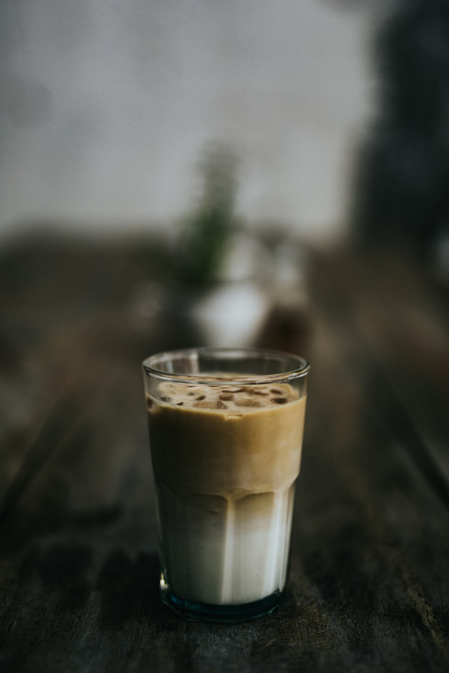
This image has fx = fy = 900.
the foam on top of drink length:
0.075 m
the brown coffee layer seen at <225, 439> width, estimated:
0.075 m
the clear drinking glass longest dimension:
0.137 m
